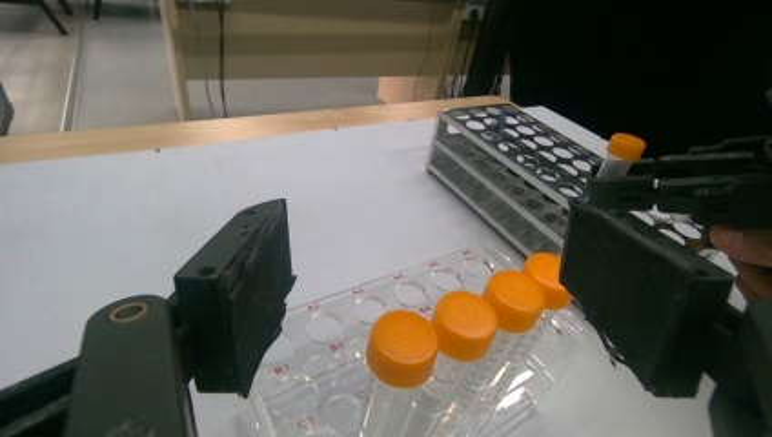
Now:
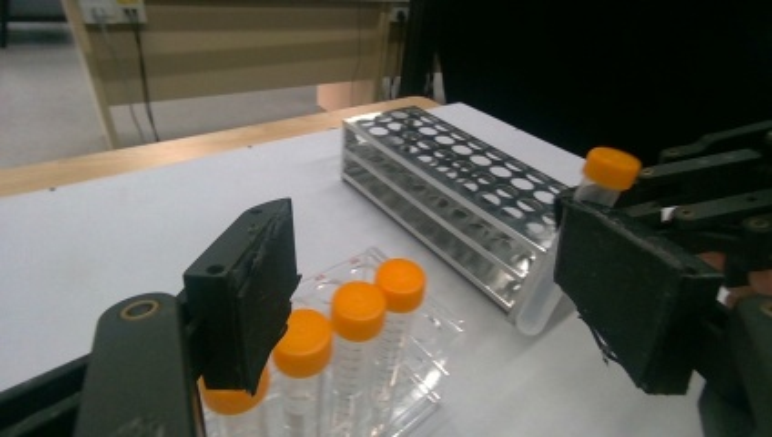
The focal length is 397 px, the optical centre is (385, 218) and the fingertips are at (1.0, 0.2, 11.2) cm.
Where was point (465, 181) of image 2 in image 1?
[567, 184]
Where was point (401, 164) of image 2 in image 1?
[498, 161]
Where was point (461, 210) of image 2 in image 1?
[556, 213]
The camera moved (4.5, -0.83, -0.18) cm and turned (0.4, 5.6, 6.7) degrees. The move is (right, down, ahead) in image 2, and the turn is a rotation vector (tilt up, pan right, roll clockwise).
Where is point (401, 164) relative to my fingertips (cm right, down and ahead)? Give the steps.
Same point in image 1: (498, 161)
Lens distortion: small
With the camera's turn undone = (498, 161) rotated by (-0.4, -5.6, -6.7) degrees = (450, 155)
Disparity in x = 450 − 401 = 49 px
Pixels from centre = 450 − 385 = 65 px
Depth = (focal length × move right − pixels from centre × move ahead) / disparity = (397 × 4.5 − 65 × (-0.18)) / 49 = (1786.5 − (-11.7)) / 49 = 1798.2 / 49 = 36.7 cm
Right of the camera = (x − centre x) × depth / focal length = (401 − 385) × 36.7 / 397 = 1.5 cm
Down from the camera = (y − centre y) × depth / focal length = (164 − 218) × 36.7 / 397 = -5.0 cm
From the fingertips = (right, down, depth) − fingertips = (1.5, -5.0, 36.7) − (1.0, 0.2, 11.2) = (0.5, -5.2, 25.5) cm
Would closing now pinch that exact spot? no
